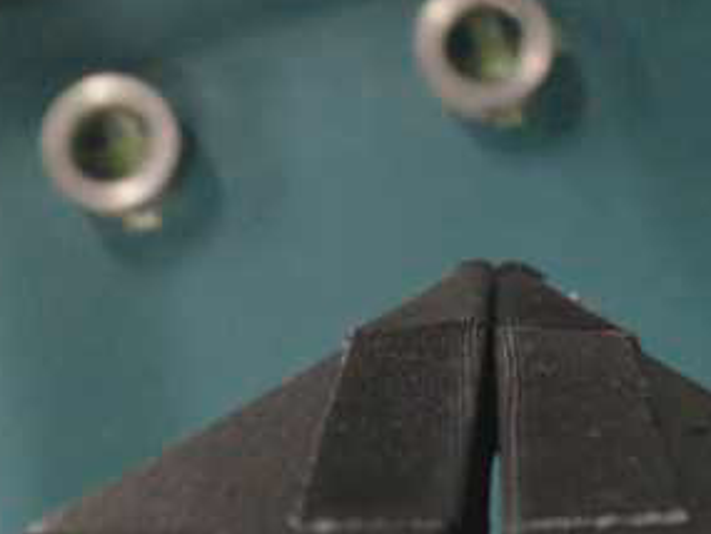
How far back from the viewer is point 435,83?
0.300 metres

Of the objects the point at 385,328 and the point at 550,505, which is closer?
the point at 550,505

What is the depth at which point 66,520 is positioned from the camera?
0.300 ft

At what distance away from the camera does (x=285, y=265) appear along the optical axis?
305 millimetres

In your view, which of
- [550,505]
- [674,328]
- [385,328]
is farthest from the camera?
[674,328]

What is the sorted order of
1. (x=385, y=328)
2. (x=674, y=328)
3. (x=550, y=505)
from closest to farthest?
1. (x=550, y=505)
2. (x=385, y=328)
3. (x=674, y=328)

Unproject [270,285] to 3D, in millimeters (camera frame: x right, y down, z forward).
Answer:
(-16, 3, 304)

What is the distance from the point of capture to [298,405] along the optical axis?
0.112 metres

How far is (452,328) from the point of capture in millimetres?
131

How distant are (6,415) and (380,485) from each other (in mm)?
221

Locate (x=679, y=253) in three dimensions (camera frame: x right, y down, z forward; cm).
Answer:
(6.0, -0.3, 29.5)

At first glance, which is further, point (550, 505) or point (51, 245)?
point (51, 245)

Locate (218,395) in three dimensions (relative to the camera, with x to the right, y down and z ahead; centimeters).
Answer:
(-2.5, 2.4, 30.3)

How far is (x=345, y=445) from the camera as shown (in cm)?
10.4

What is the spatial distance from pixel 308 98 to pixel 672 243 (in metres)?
0.074

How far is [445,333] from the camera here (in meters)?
0.129

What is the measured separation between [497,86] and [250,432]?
0.201 metres

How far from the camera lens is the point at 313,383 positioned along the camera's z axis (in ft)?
0.384

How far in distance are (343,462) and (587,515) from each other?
17 mm

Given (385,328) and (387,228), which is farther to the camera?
(387,228)

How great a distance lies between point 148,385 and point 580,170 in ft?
0.293

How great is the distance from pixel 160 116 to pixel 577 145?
0.077 meters

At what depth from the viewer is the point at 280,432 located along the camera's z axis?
0.106 m
